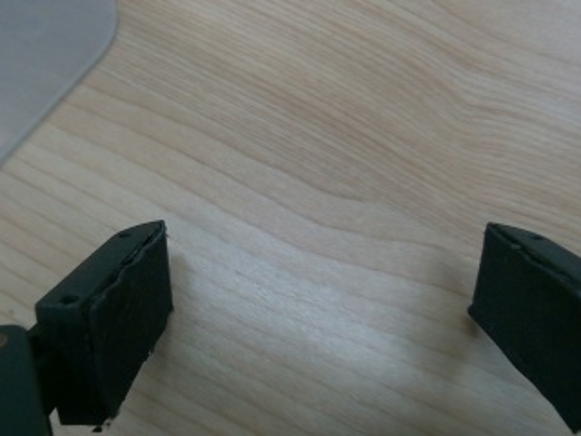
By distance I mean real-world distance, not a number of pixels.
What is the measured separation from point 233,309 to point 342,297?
0.093 feet

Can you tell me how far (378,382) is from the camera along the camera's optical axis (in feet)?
0.313

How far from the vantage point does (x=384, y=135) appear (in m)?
0.121

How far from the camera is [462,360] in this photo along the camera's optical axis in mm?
98

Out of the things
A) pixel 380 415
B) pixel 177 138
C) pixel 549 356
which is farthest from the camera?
pixel 177 138

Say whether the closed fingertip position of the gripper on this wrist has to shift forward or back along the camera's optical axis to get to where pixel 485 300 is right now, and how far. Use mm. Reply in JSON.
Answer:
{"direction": "back", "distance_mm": 20}

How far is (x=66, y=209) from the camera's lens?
4.30 inches

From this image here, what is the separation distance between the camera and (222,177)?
0.376ft

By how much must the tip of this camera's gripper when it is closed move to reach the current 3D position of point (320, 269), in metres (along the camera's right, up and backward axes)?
(0.000, -0.007, 0.007)

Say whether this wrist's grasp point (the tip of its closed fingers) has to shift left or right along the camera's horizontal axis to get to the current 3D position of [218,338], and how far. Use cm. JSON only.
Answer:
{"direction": "left", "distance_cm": 2.6}

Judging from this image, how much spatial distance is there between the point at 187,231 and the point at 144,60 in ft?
0.205

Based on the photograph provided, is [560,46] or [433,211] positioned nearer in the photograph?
[433,211]

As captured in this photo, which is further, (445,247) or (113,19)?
(113,19)

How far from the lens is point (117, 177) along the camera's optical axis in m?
0.113

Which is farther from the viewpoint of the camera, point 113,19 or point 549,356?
point 113,19

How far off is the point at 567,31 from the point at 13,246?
19.0cm

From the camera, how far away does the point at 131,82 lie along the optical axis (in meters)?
0.126

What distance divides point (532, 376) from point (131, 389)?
86mm

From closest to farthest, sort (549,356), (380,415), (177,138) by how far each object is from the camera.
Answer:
1. (549,356)
2. (380,415)
3. (177,138)

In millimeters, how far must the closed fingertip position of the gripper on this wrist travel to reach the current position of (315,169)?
21

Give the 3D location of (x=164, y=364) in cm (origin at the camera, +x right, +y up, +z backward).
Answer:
(-3.1, -3.6, -9.6)

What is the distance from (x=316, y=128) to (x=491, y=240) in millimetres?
61

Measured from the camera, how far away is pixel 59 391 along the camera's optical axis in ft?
0.201

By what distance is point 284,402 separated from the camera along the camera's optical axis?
0.306 ft

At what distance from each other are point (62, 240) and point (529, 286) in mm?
111

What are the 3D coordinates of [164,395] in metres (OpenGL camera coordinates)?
(-0.030, -0.042, -0.093)

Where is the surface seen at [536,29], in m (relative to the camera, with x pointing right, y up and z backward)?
(0.087, 0.067, -0.139)
